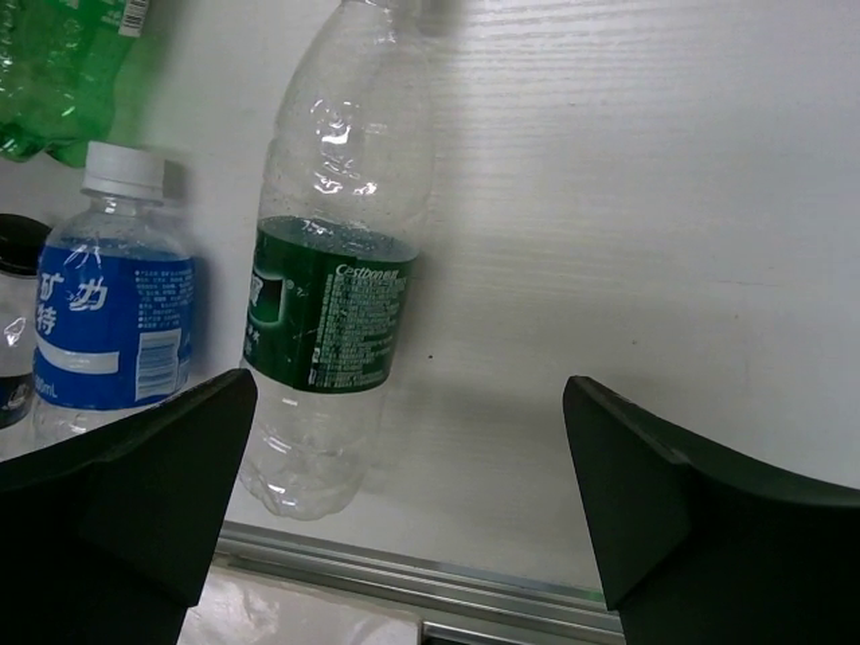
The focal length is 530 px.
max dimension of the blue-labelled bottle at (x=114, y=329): 11.4 centimetres
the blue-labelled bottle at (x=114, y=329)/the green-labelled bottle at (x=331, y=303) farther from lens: The blue-labelled bottle
